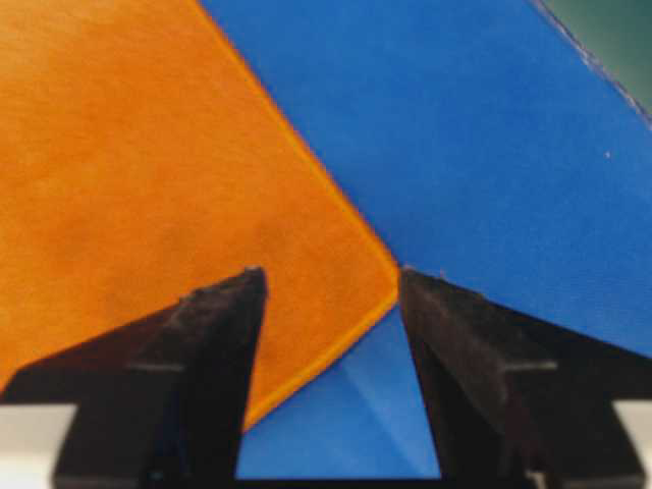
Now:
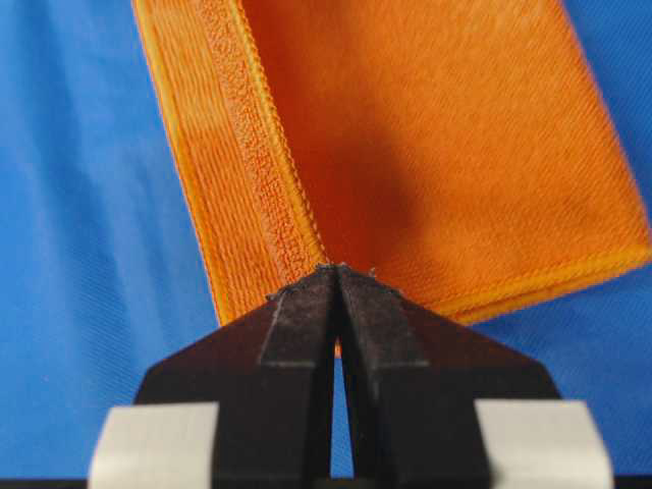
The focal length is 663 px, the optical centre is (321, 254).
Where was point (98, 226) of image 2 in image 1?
out of view
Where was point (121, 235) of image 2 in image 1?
out of view
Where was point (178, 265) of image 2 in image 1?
out of view
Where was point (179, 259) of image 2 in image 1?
out of view
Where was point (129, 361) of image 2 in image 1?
out of view
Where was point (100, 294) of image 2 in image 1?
out of view
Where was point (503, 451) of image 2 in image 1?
on the gripper
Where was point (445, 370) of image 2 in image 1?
on the gripper
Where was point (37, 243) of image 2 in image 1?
out of view
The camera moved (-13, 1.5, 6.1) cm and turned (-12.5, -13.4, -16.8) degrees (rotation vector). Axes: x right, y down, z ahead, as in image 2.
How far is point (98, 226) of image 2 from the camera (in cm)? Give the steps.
Same point in image 1: out of view, so can't triangulate
Depth by eye: about 24.7 cm
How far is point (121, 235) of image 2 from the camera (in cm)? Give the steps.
Same point in image 1: out of view, so can't triangulate
Depth by eye: about 24.4 cm
